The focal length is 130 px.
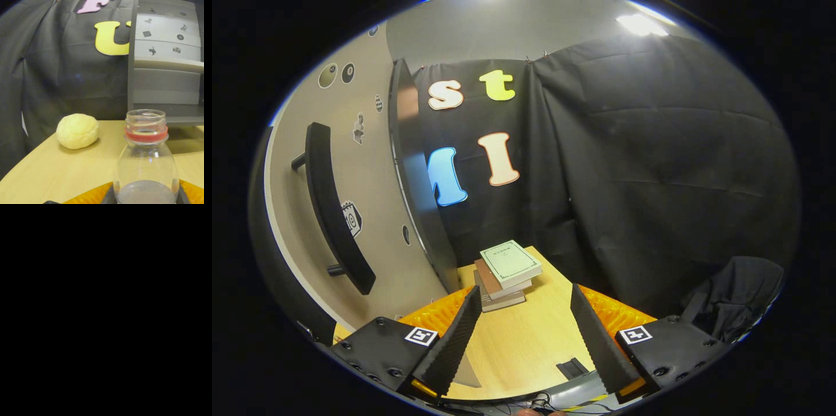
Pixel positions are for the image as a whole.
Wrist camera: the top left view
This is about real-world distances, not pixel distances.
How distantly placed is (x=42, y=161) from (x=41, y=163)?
0.015 meters

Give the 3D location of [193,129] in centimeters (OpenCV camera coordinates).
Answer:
(45.6, 15.2, 52.5)

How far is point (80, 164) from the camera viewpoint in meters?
0.359

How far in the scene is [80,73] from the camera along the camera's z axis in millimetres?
793

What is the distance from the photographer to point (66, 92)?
82.1 centimetres

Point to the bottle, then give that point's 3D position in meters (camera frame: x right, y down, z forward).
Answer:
(146, 173), at (0.029, 0.061, 0.080)

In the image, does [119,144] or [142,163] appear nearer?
[142,163]

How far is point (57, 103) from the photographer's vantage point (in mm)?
841

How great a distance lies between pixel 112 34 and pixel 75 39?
9.74 inches

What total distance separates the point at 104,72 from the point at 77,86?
0.186 metres

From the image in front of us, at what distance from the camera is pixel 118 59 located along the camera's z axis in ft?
2.446

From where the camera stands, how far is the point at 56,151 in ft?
1.456

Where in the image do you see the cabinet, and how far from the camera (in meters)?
[171, 50], 0.576 meters

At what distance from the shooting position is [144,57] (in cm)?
33.8

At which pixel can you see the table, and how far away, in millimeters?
[56, 173], 314 millimeters

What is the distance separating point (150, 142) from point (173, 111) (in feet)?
1.425

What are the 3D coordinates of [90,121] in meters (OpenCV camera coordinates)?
(-0.044, 0.081, 0.473)

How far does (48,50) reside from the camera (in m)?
0.809

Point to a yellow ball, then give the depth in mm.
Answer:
[77, 131], 434 mm

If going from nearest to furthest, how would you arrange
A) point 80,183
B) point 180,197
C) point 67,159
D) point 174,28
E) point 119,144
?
point 180,197 < point 80,183 < point 67,159 < point 119,144 < point 174,28

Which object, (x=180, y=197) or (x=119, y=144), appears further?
(x=119, y=144)
